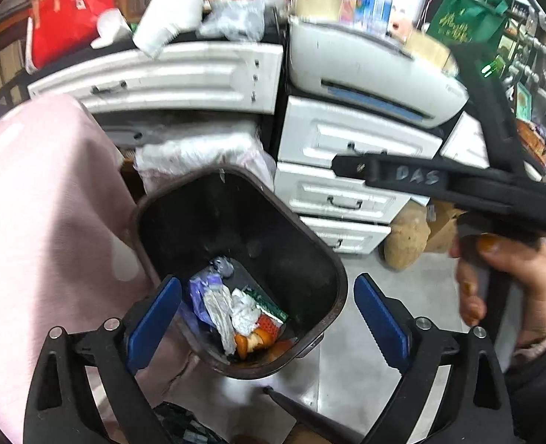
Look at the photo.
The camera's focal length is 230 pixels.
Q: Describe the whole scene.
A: A black bin with some crumpled wrappers inside stands on a pale floor, next to a surface draped with a light pinkish cloth. Behind it are white drawers and various bags and other items. A hand holding a dark device comes in from the right, and black gripper fingers show at the bottom.
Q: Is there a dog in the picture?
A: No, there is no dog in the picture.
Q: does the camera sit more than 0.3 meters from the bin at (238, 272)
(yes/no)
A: yes
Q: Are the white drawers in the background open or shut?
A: The white drawers look shut.
